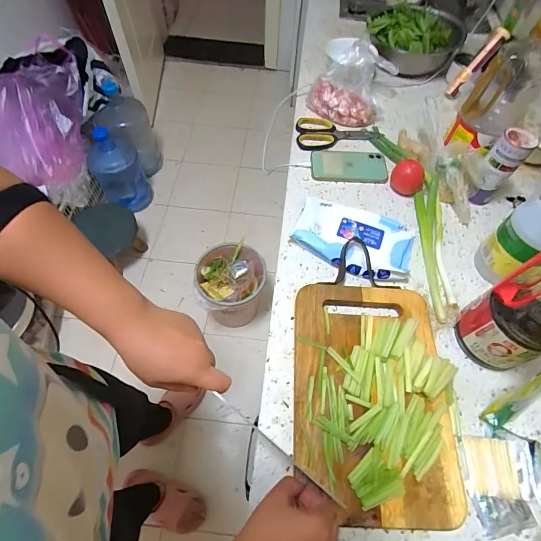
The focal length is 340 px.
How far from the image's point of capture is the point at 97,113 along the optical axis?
1.412 meters

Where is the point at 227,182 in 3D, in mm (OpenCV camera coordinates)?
(-218, -445, 1698)

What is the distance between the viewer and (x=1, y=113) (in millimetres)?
1252

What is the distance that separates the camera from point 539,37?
18.99 inches

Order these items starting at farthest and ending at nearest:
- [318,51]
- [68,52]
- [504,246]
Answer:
[68,52], [318,51], [504,246]

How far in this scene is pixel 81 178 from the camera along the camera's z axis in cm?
136.0

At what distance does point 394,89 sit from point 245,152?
39.47 inches

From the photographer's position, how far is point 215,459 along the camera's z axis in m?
1.115

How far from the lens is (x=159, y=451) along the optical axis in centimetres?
111.3

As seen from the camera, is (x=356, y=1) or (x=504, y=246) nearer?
(x=504, y=246)

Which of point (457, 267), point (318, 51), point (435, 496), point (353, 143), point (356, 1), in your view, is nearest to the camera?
point (435, 496)

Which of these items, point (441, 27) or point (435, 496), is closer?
point (435, 496)

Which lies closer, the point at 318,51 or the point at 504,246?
the point at 504,246

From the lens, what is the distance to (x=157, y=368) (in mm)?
329

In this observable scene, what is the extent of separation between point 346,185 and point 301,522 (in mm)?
538

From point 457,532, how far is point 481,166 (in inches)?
21.86

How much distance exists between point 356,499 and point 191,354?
25.7 cm

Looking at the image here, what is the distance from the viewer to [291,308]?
0.529 m

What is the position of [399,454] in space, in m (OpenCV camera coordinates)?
(0.154, 0.220, 0.403)

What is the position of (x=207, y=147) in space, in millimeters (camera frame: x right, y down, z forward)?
(-329, -643, 1760)

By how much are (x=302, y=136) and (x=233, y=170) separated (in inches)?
41.58

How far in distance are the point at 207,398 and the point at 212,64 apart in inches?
78.18

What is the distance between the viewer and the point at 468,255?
589 mm
